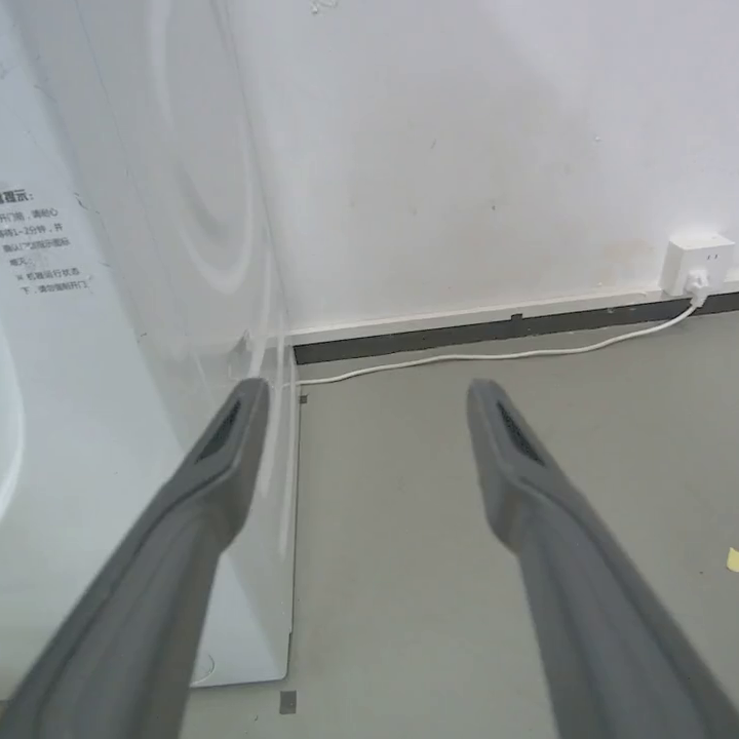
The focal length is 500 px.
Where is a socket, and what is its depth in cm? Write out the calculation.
Location: (702, 249)
Opposite edges: (664, 264), (730, 264)
Size in the image = 730 - 664 = 66 px
Actual size ≈ 11.0 cm
Distance from the camera = focal length · actual size / size in the image = 500 · 11.0 / 66 = 83.3 cm
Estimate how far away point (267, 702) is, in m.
0.482
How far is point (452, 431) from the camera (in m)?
0.734
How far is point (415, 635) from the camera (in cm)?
51.7
